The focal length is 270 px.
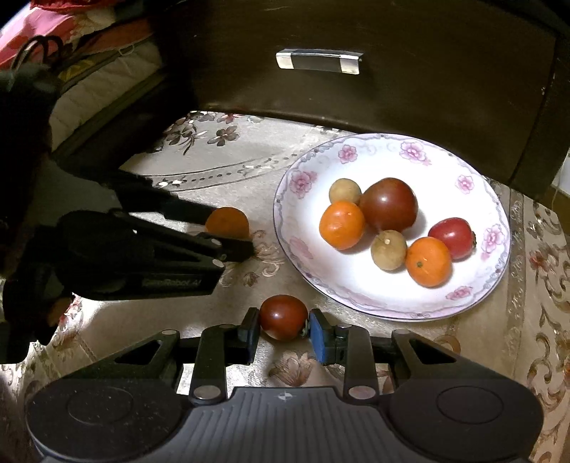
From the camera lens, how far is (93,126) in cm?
27.7

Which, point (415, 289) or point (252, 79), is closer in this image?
point (415, 289)

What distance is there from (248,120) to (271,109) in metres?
0.035

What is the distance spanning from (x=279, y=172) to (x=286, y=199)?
0.075 m

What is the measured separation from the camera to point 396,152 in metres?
0.224

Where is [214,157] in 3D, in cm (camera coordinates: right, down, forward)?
(-8.6, -11.2, 29.4)

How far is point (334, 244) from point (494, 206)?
0.136 meters

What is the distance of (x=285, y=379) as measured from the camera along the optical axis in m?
0.149

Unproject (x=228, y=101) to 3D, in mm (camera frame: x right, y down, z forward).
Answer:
(-84, -217, 333)

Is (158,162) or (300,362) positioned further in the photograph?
(158,162)

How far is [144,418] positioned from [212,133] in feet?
1.163

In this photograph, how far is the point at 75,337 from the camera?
0.177 metres

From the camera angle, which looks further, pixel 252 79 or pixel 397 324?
pixel 252 79

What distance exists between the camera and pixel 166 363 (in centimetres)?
6.5

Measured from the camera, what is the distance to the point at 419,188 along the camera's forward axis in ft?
0.692

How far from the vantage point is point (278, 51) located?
0.768 feet

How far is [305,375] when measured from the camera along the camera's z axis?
149 millimetres
